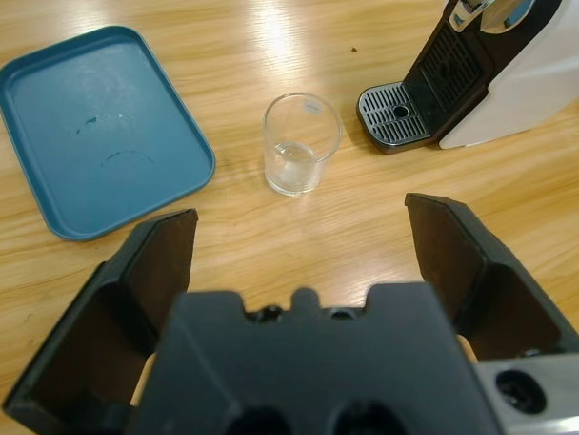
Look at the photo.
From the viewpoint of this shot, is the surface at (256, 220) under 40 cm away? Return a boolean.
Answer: True
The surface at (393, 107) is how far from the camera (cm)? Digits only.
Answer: 34.6
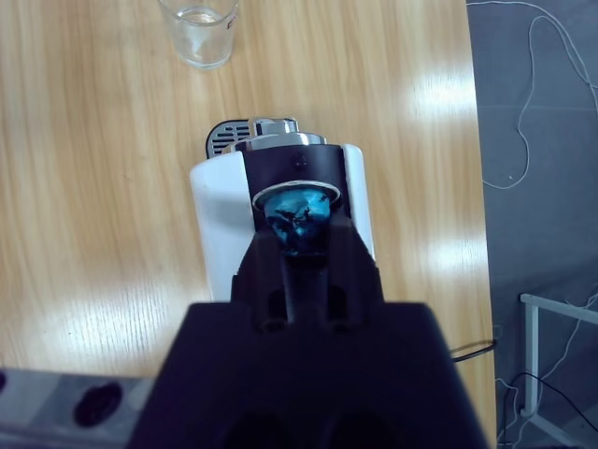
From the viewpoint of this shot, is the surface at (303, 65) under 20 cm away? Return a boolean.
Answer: False
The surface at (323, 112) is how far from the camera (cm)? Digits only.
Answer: 36.0
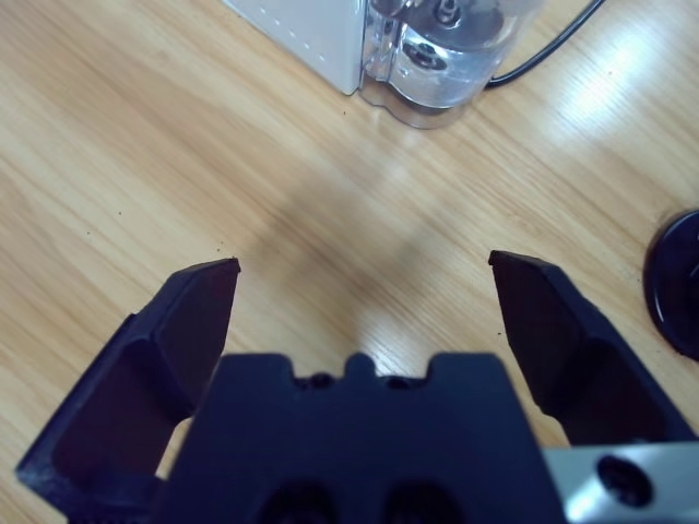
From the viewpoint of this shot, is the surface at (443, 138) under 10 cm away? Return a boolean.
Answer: False
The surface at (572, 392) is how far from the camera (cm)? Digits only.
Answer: 7.8
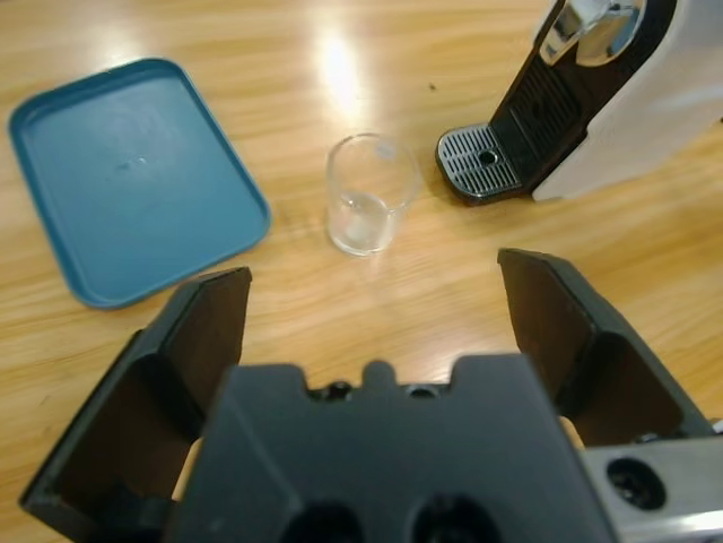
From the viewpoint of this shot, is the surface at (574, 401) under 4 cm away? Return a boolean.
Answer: False
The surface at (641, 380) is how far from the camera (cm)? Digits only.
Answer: 6.7
